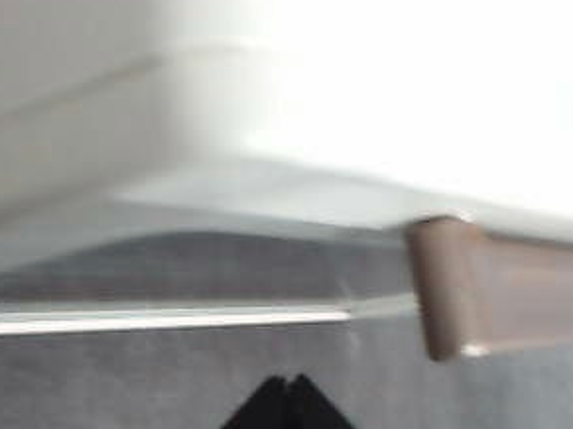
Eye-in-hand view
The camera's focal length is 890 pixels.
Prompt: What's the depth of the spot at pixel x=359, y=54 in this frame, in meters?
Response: ~0.131 m

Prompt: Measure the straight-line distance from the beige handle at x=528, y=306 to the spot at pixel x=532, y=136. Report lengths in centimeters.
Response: ~3.6 cm

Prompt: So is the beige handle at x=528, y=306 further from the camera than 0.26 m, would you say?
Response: no

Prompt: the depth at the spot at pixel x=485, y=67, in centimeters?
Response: ~16.9 cm

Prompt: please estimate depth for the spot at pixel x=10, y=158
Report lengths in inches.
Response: ~4.7 in

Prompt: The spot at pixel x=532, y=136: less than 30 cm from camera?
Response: yes

